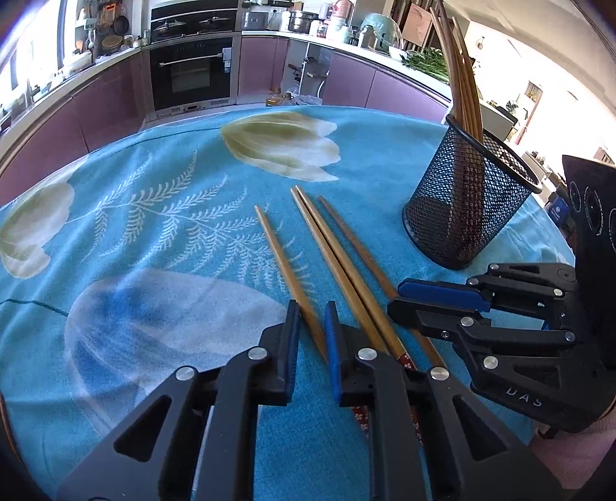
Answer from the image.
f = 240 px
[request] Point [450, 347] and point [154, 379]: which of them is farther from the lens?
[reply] point [450, 347]
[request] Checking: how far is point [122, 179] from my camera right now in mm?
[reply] 150
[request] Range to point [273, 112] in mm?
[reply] 235
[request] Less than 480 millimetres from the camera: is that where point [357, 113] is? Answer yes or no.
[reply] yes
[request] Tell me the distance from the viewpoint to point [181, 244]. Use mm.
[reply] 136
